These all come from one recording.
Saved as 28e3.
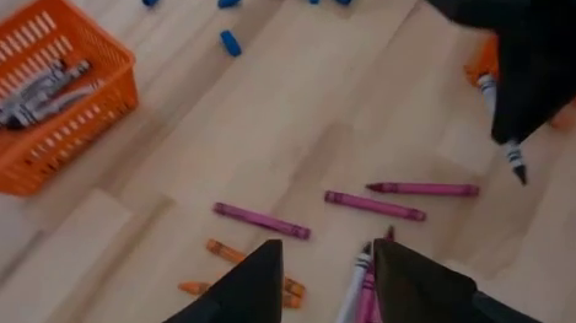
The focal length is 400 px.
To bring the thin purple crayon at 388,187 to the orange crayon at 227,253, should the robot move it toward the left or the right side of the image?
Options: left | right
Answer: left
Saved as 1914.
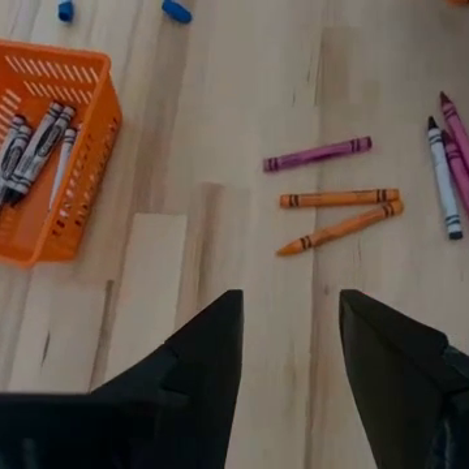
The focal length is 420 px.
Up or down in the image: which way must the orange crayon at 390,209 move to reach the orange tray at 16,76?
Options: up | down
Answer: up
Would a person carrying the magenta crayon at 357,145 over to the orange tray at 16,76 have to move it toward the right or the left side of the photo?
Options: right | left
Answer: left
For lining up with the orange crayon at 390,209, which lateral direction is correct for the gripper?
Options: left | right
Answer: right
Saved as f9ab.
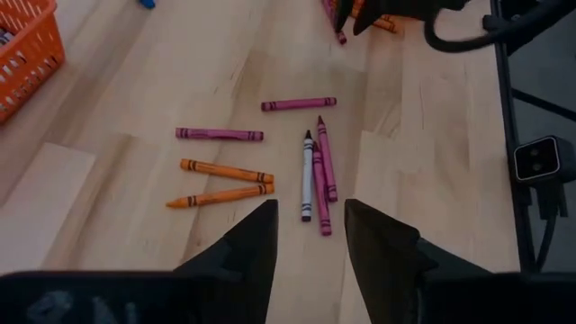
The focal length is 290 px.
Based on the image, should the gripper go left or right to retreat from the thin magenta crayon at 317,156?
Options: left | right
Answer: left
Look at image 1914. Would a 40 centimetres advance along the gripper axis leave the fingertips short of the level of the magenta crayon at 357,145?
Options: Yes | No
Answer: No
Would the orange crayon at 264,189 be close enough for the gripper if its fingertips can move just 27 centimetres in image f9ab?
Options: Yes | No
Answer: Yes
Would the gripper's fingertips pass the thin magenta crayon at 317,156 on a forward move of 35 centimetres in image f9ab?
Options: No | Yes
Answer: Yes
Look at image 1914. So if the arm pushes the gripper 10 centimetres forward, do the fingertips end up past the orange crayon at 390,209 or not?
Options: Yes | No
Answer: No
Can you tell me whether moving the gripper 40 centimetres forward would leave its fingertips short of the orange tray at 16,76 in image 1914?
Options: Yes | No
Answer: No
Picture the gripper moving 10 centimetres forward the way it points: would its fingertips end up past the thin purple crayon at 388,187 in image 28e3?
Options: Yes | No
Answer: No
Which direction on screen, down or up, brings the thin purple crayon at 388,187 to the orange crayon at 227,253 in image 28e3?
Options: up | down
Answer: down
